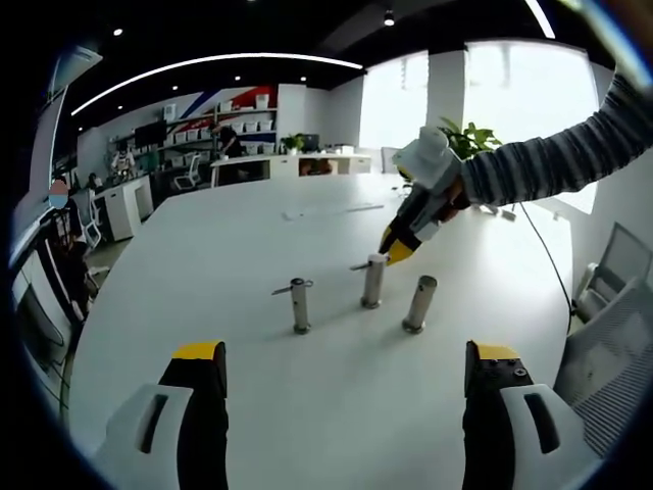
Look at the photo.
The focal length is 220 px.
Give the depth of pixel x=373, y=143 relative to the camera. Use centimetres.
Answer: About 392.3 cm
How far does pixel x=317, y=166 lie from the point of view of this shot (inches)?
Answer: About 142.9 in
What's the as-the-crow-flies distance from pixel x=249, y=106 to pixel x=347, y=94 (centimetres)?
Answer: About 243.6 cm
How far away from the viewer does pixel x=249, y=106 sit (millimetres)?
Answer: About 4160 mm
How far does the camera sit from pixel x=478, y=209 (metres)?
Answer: About 0.743 m
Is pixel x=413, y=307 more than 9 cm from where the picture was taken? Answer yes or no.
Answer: Yes
